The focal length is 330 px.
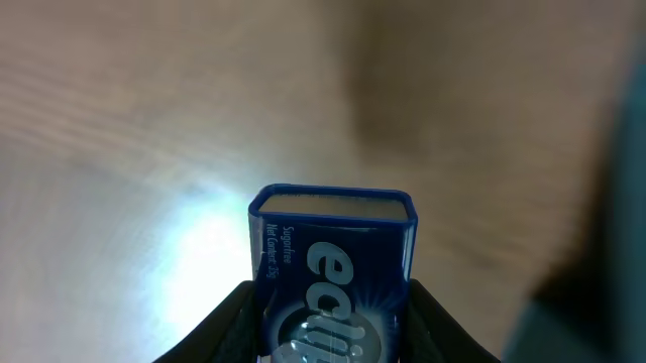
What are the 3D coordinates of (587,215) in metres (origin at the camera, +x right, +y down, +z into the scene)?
(0.211, 0.027, 0.261)

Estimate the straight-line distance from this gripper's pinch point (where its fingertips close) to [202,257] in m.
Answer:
0.18

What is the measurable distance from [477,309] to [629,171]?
16.0 cm

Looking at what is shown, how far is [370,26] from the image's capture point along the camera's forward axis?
0.22 meters

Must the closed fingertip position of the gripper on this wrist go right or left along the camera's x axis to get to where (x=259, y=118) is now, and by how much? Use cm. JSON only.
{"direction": "left", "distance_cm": 4.5}

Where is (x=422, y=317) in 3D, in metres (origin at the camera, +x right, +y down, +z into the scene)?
(0.020, 0.029, 0.069)

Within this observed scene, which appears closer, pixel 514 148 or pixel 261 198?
pixel 261 198

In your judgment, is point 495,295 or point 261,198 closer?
point 261,198

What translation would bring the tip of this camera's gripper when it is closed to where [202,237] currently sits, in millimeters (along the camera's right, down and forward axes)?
(-90, 7, 146)

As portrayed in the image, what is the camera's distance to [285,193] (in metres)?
0.08

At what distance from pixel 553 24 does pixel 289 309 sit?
10.68 inches

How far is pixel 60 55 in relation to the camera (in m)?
0.21

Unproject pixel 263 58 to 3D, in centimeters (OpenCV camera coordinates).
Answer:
(-4.2, -8.4, 22.2)

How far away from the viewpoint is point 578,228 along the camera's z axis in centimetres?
26.3

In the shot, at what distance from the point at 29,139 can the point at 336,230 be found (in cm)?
25.5

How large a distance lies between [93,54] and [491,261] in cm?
32.6

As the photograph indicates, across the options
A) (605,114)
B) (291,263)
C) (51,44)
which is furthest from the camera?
(605,114)

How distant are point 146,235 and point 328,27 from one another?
0.20 meters

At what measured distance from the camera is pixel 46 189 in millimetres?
226

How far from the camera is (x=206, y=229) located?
0.24m

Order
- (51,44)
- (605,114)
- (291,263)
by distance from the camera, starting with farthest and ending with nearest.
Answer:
1. (605,114)
2. (51,44)
3. (291,263)

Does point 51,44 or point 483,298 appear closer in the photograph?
point 51,44

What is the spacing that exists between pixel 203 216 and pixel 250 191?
39mm

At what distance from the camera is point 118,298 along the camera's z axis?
0.803 feet

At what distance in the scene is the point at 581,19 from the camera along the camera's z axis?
233 millimetres

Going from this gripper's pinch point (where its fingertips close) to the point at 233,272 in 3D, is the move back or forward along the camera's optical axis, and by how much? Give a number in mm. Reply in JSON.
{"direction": "forward", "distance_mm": 153}

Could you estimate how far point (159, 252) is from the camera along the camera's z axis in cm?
24.1
